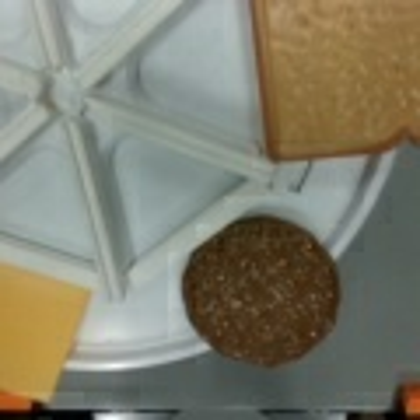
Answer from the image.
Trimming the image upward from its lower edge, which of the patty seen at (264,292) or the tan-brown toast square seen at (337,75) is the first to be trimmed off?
The patty
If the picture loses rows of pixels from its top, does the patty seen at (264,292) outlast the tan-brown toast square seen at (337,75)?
Yes
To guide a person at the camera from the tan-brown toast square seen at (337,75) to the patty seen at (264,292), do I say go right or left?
Left
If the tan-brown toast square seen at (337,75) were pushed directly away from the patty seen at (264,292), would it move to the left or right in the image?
Right
